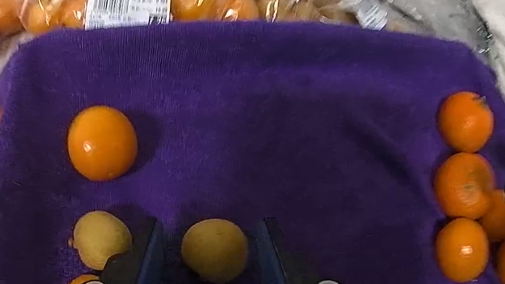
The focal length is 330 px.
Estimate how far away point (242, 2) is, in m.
0.21
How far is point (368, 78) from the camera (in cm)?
20.5
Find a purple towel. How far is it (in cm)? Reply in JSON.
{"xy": [310, 127], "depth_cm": 18.6}
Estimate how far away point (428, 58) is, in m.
0.20
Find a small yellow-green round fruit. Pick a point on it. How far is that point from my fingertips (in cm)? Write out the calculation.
Where the fingertips would meet: pixel (209, 229), depth: about 13.1 cm
Small yellow-green round fruit: pixel (214, 248), depth: about 12.5 cm
Ahead = object depth - fingertip depth = 12.5 - 13.1 = -0.6 cm
Right of the fingertips: about 0.2 cm
Down from the fingertips: about 0.7 cm
Distance = sqrt(ahead^2 + right^2 + down^2) = sqrt((-0.6)^2 + 0.2^2 + 0.7^2) = 0.9 cm
